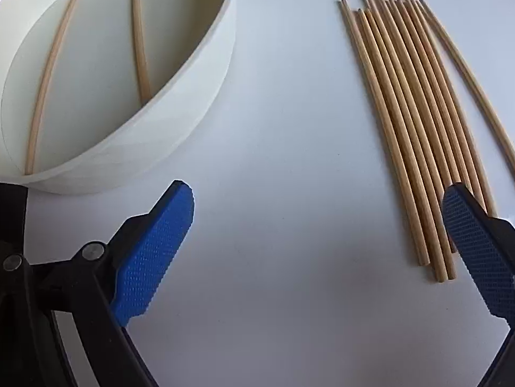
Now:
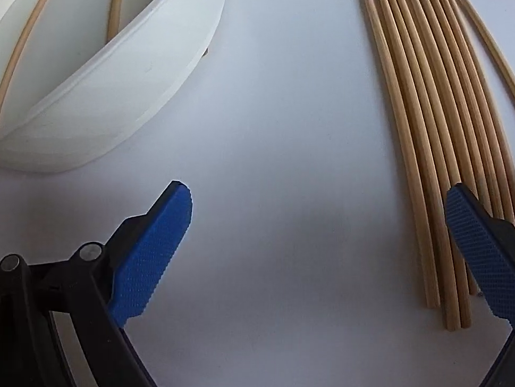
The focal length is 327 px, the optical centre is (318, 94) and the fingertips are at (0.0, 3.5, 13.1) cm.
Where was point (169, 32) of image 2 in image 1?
[206, 73]
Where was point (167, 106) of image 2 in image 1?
[192, 130]
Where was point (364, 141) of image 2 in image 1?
[357, 151]
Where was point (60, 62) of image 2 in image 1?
[93, 94]
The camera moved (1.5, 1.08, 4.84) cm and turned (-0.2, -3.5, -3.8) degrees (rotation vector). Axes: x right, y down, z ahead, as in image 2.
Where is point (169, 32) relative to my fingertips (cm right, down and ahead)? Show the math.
Match in image 1: (206, 73)
Lens distortion: too large to triangulate
Depth ≈ 13.3 cm
Right of the camera ≈ -6.6 cm
Down from the camera ≈ -2.8 cm
Offset = (right, down, depth) - fingertips = (-6.6, -2.8, 13.3) - (0.0, 3.5, 13.1) = (-6.6, -6.3, 0.2) cm
Between the fingers? no
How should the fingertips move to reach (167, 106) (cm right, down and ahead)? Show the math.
Match in image 1: (192, 130)
Lens distortion: too large to triangulate
Depth ≈ 18.8 cm
Right of the camera ≈ -9.4 cm
Down from the camera ≈ 0.7 cm
Offset = (right, down, depth) - fingertips = (-9.4, 0.7, 18.8) - (0.0, 3.5, 13.1) = (-9.4, -2.8, 5.7) cm
Between the fingers? no
